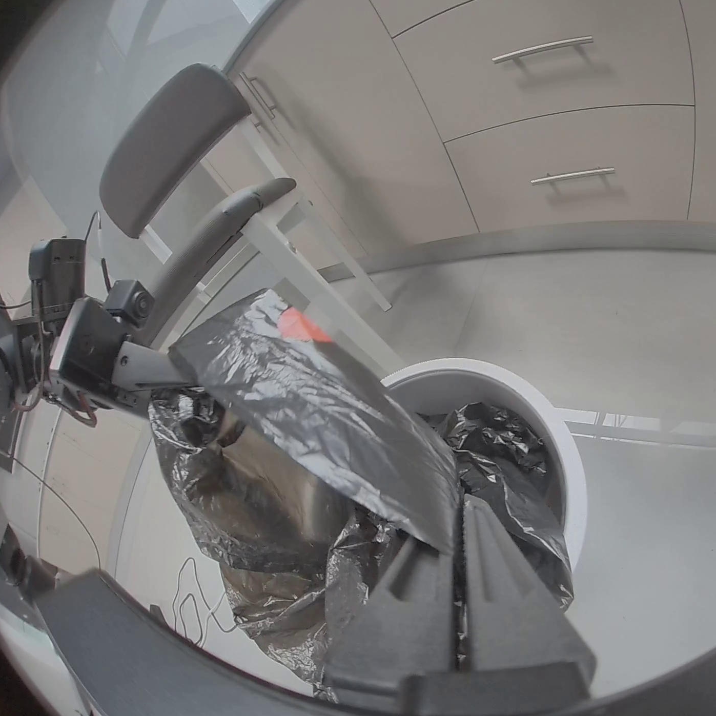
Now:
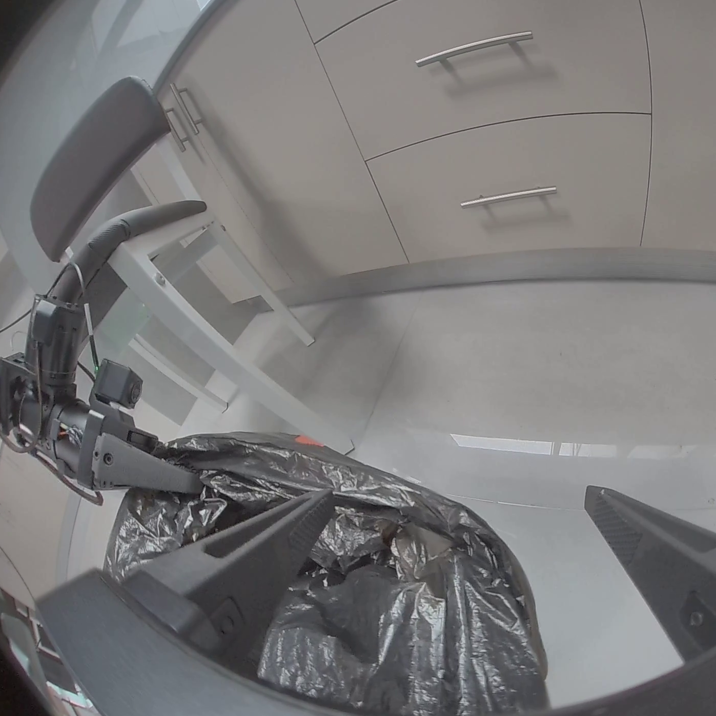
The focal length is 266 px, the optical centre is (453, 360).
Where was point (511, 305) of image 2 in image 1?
[572, 271]
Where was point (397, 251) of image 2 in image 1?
[470, 223]
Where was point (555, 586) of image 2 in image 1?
[610, 503]
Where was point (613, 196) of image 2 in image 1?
[663, 176]
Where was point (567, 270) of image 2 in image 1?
[622, 241]
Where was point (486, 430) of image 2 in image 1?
[554, 375]
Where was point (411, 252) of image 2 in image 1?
[483, 223]
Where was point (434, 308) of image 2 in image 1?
[501, 274]
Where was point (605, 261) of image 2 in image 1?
[657, 233]
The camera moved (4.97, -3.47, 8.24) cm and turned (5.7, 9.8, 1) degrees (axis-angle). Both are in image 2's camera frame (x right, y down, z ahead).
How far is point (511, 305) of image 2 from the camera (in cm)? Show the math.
In image 1: (572, 271)
Lens distortion: too large to triangulate
Estimated depth ≈ 54.6 cm
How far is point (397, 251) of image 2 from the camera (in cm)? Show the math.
In image 1: (470, 223)
Lens distortion: too large to triangulate
Estimated depth ≈ 53.0 cm
